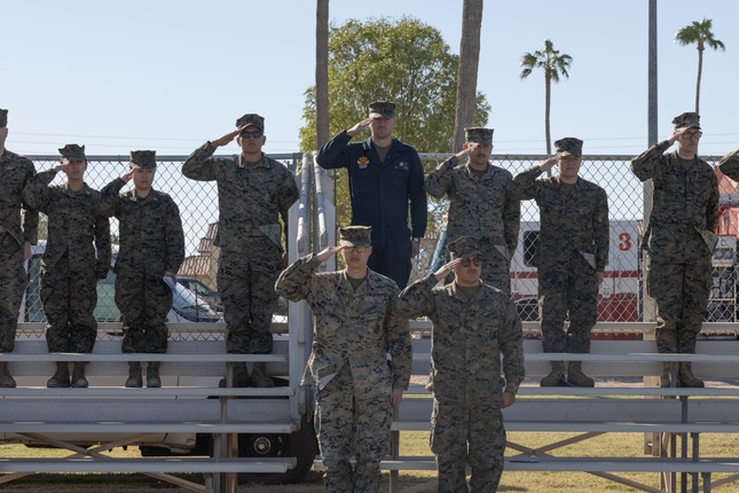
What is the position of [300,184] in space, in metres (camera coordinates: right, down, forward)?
(-0.48, -0.43, 9.17)

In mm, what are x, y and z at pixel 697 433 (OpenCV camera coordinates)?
(2187, 1250, 8806)

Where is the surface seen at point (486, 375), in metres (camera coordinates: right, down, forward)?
(0.70, 0.77, 7.84)

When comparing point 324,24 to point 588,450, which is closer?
point 588,450

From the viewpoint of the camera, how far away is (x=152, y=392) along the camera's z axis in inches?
338

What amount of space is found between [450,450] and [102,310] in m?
3.60

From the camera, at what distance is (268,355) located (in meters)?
8.70

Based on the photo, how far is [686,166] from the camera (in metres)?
9.05

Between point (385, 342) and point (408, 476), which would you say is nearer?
point (385, 342)

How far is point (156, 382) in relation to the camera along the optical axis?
354 inches

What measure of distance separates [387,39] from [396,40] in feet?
0.89

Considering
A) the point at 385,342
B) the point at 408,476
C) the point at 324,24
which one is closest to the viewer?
the point at 385,342

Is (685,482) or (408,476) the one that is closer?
(685,482)

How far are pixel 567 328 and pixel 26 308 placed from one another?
13.0 feet

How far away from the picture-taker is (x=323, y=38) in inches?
847

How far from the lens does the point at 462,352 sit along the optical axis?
310 inches

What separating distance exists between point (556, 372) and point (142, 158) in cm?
318

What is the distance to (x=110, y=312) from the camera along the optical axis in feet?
33.7

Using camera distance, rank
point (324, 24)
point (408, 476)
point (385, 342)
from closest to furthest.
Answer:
1. point (385, 342)
2. point (408, 476)
3. point (324, 24)

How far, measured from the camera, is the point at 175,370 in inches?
360

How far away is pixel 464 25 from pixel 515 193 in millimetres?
7714

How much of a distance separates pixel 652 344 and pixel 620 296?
60 cm

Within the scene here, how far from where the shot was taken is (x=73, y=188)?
8.93 meters
